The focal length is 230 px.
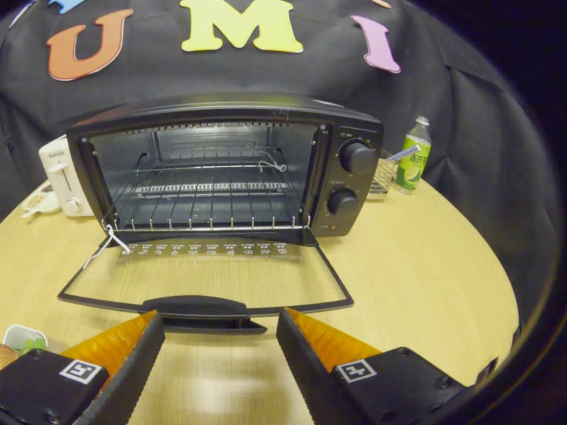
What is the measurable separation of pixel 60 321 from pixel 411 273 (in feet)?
1.560

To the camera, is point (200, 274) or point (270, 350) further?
point (200, 274)

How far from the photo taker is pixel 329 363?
0.079 m

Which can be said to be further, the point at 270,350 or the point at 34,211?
the point at 34,211

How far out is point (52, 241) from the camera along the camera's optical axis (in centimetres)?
23.8

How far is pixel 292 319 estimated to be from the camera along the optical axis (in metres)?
0.130

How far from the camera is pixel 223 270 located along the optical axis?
26.6 cm

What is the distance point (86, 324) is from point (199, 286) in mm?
153

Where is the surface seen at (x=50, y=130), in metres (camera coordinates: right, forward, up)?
(-0.710, 0.388, 0.343)

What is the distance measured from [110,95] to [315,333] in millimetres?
752

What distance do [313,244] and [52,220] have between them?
501 millimetres

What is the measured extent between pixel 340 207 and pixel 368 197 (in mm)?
189

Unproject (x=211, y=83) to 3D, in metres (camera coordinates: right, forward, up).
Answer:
(-0.166, 0.509, 0.412)

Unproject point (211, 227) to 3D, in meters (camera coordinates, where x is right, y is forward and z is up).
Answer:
(-0.091, 0.281, -0.021)

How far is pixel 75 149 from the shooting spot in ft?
0.516

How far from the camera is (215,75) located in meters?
0.498

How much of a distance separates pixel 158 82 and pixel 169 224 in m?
0.511

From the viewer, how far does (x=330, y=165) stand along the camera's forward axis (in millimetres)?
244

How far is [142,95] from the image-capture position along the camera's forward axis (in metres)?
0.465

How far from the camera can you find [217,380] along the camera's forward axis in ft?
0.477

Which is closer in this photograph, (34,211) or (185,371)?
(185,371)
